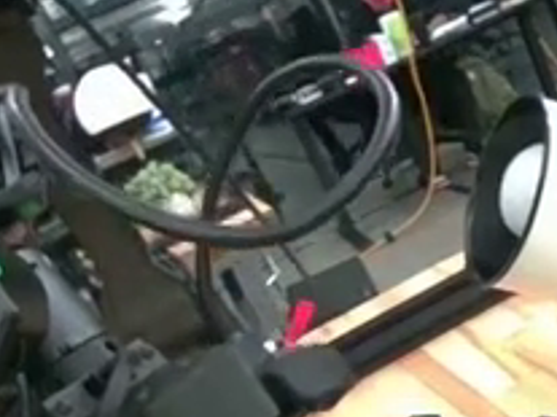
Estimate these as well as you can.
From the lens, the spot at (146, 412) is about 30cm away.
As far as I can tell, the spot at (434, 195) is 425cm from the camera.
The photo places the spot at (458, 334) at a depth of 74cm.
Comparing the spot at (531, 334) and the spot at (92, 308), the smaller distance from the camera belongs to the spot at (92, 308).
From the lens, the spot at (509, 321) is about 72cm away.
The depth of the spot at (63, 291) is 31cm.
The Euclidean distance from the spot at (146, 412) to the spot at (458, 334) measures 48cm.
